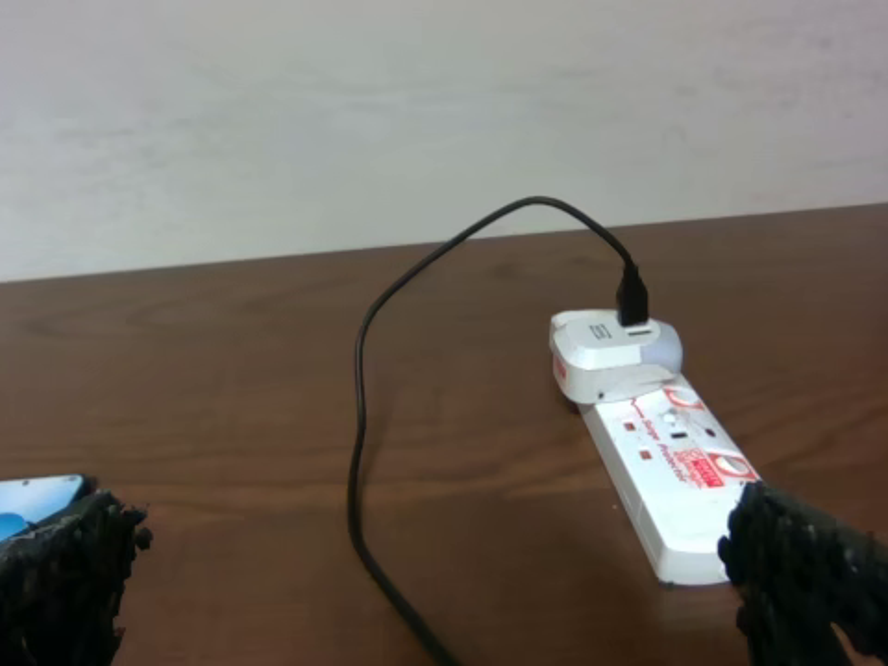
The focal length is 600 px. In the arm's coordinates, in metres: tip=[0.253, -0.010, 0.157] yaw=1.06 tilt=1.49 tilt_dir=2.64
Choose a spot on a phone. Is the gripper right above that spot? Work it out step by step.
Phone: pixel (0, 507)
Where the gripper would land: below the image
Offset right in the image ≈ -0.253 m
Offset up in the image ≈ 0.175 m
Image right, in the arm's axes = (cos(yaw), sin(yaw)) = (cos(1.06), sin(1.06)) = (0.489, 0.872)
Image up, in the arm's axes = (-sin(yaw), cos(yaw)) = (-0.872, 0.489)
Move = offset right × image right + offset up × image up = -0.253 × (0.489, 0.872) + 0.175 × (-0.872, 0.489) = (-0.276, -0.135) m
New position = tip + move = (0.253, -0.010) + (-0.276, -0.135) = (-0.023, -0.145) m
Length of the move = √((-0.276)² + (-0.135)²) = 0.307 m
Lined up (within 0.02 m)? 0.307 ≥ 0.02, so no
